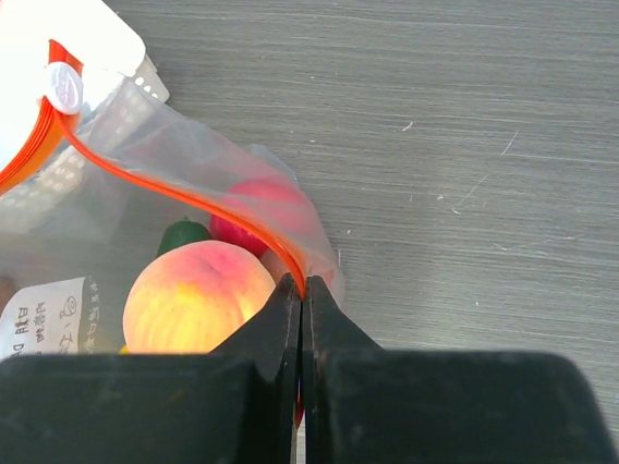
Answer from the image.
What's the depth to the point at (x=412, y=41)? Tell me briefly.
The camera is 41.0 centimeters from the point at (x=412, y=41).
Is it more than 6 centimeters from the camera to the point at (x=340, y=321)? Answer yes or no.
yes
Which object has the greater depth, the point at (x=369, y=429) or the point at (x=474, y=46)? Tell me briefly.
The point at (x=474, y=46), I'd say.
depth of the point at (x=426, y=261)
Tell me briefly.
Maybe 37.3 centimeters.
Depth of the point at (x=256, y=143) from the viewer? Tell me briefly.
Roughly 40.1 centimeters from the viewpoint.
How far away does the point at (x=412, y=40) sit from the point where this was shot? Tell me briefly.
Depth: 41.0 centimeters.
